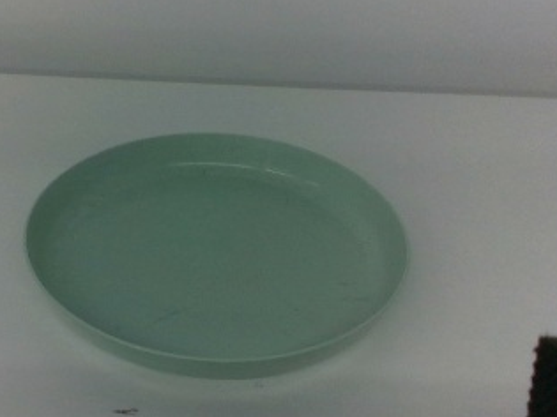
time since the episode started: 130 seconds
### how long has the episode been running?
it's been running for 130 seconds.

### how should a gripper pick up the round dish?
pinch it by the rim

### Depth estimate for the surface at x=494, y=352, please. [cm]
38.0 centimetres.

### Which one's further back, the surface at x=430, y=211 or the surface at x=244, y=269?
The surface at x=430, y=211.

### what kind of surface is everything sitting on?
a plain white surface

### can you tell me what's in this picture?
a shallow, round green dish sits empty on a white surface, with part of something black at the lower right edge.

